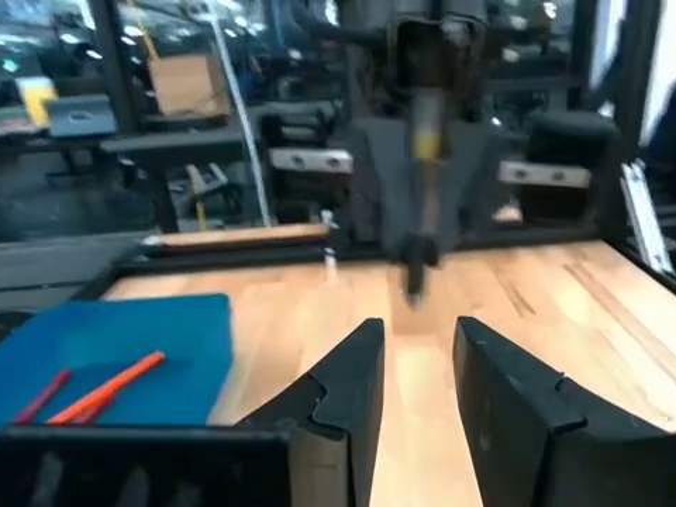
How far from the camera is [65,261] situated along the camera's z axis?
3.085 meters

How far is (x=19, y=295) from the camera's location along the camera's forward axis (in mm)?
2701

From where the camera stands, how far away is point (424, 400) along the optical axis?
0.379m

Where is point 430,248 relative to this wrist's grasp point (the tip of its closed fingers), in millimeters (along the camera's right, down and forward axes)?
(18, -22, 75)

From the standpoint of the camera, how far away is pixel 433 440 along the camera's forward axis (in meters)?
0.339

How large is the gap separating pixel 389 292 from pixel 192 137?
0.667 m

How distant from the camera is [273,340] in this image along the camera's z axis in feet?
1.619

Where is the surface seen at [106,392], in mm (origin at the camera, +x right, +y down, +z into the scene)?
(-207, 125, 427)

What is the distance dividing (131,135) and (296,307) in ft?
2.405

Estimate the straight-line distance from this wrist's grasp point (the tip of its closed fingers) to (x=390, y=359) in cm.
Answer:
34.1

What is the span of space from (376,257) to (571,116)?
437 mm

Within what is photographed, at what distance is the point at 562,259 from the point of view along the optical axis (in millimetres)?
597

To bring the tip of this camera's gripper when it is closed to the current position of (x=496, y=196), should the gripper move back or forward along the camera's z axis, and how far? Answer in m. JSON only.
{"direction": "forward", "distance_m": 0.125}

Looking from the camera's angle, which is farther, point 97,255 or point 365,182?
point 97,255

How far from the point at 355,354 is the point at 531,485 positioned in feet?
0.114

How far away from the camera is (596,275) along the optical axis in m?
0.549

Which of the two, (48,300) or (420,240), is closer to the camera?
(420,240)

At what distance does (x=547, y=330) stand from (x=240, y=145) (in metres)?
0.736

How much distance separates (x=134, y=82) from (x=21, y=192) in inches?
123.17

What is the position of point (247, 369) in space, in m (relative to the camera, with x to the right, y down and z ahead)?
(-0.087, 0.113, 0.450)

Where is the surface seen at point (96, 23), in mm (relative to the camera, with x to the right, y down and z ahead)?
(-491, -471, 978)

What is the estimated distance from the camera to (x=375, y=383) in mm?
75

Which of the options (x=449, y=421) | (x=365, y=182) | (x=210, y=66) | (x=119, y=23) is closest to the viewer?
(x=365, y=182)

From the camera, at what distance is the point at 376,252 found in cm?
65.4

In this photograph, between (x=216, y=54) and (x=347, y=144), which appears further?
(x=216, y=54)

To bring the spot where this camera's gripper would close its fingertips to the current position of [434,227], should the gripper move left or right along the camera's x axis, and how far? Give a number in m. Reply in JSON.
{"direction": "right", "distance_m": 0.020}

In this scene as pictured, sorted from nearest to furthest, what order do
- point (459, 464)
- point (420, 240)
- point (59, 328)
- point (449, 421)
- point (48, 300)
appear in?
point (420, 240) → point (459, 464) → point (449, 421) → point (59, 328) → point (48, 300)
